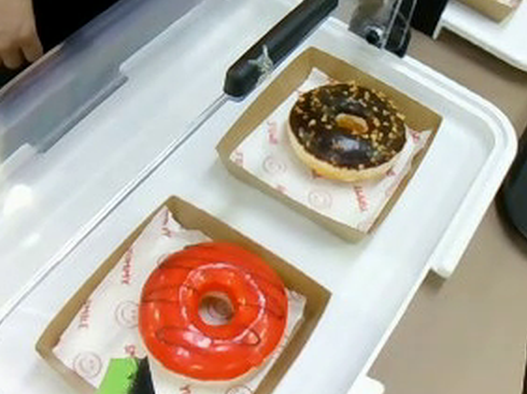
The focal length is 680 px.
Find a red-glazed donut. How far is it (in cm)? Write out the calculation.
Location: (195, 346)
Opposite edges: (141, 311), (286, 311)
Size in pixels = 286 - 141 = 145 px
Real size ≈ 9.0 cm
Depth = focal length × real size / size in pixels = 680 × 9.0 / 145 = 42.2 cm
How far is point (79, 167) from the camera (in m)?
0.499
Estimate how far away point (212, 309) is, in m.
0.428
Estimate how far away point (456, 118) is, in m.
0.576
